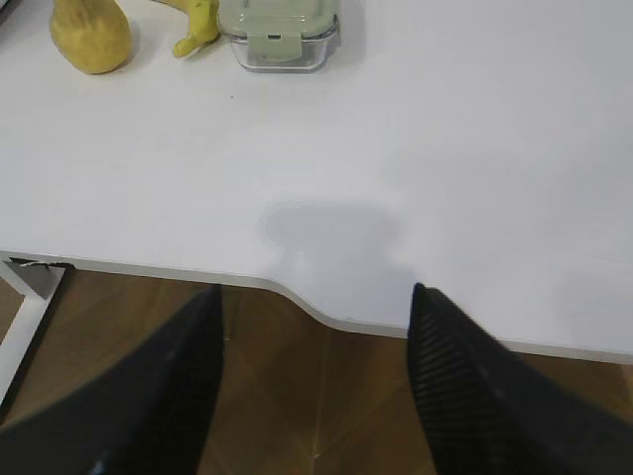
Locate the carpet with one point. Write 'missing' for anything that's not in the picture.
missing
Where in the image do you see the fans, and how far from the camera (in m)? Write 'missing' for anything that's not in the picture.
missing
Relative to where the hand is now, is the pear at <90, 34> left or right? Write 'missing' for anything that's not in the picture.
Left.
